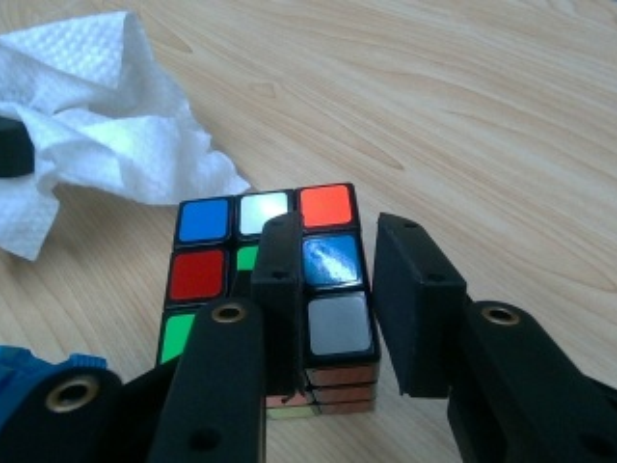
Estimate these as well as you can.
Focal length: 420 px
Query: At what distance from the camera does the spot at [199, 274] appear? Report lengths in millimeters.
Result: 96 mm.
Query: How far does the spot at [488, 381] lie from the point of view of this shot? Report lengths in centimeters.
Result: 6.0 cm.
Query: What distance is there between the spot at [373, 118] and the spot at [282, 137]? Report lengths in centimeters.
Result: 5.0 cm.
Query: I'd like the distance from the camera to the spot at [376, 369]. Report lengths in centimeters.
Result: 8.5 cm.
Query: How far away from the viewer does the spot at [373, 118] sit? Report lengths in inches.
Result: 8.9 in.
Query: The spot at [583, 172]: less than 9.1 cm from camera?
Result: No.
